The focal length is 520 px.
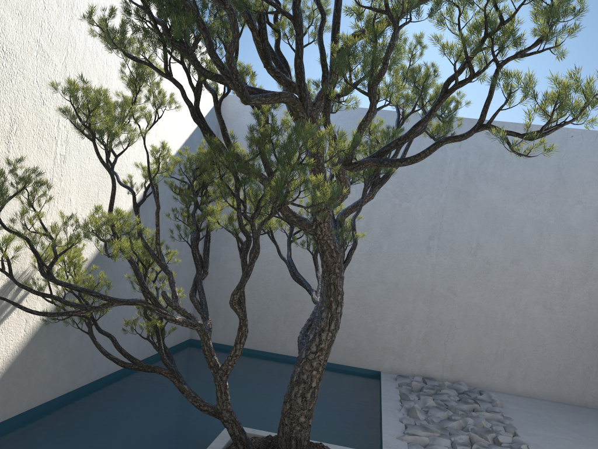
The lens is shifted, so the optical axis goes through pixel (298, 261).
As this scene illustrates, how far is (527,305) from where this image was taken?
17.3 feet

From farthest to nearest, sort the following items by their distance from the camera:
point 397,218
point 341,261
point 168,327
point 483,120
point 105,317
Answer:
point 397,218 → point 168,327 → point 105,317 → point 341,261 → point 483,120

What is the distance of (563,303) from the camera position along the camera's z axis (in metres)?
5.22

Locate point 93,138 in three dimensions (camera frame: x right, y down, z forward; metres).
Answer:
(-0.89, -0.53, 2.22)

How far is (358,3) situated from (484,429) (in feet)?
10.7

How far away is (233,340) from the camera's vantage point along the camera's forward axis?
18.9 feet

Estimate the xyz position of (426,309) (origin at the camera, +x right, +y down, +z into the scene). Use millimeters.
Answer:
(1335, 499, 5429)

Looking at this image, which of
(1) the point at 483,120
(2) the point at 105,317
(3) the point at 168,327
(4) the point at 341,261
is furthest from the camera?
(3) the point at 168,327

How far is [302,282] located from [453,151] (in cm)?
304

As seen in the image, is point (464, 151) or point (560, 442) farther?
point (464, 151)

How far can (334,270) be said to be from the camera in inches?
106

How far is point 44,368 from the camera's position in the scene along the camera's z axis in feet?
10.6

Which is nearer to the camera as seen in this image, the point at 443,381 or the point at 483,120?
the point at 483,120

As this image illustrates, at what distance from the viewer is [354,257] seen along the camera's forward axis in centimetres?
554

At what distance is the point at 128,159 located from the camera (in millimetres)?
3891

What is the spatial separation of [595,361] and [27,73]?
5426 mm

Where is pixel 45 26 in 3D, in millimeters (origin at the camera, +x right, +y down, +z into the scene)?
(-1375, -1278, 2800)

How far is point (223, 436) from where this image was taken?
316 centimetres

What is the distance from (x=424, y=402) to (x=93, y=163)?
10.5 ft

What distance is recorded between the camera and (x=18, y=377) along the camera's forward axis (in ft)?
9.84

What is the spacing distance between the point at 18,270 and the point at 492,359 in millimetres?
4427

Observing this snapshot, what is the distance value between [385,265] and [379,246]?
0.21 m

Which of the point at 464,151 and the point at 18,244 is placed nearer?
the point at 18,244
